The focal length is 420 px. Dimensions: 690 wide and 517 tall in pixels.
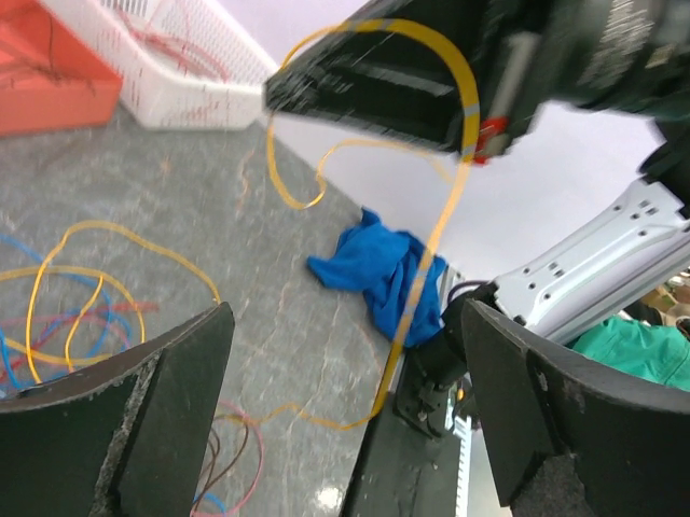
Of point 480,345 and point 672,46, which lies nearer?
point 480,345

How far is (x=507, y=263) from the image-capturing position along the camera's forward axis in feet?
2.55

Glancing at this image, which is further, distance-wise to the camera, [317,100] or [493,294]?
[493,294]

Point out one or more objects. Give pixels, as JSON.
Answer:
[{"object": "lifted yellow cable", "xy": [467, 129]}]

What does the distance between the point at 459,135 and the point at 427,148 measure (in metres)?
0.01

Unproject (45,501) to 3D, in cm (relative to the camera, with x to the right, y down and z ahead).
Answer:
(-4.6, 3.6, 6.3)

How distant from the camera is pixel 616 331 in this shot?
0.77 m

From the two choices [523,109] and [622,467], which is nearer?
[622,467]

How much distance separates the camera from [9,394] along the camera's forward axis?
276mm

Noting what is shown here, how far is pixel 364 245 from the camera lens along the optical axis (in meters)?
0.60

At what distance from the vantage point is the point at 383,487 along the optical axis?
0.40 m

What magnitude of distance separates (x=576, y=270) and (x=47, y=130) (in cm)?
57.4

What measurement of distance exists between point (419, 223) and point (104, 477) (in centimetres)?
73.7

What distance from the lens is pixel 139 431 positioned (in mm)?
85

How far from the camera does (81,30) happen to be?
0.51 meters

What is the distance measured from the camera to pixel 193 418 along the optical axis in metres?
0.11

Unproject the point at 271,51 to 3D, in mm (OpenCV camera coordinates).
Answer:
(-139, -365, 733)

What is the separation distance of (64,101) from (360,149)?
1.481ft
